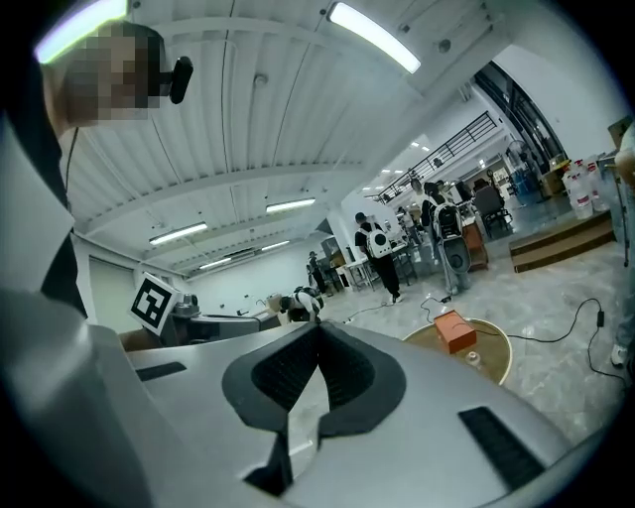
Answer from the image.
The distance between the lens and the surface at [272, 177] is 232.5 cm.
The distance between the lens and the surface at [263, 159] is 208.5 cm.
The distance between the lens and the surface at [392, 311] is 210.4 cm.
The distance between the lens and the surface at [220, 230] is 355.7 cm.
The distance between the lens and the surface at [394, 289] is 237.8 cm.
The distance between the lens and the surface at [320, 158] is 261.5 cm.
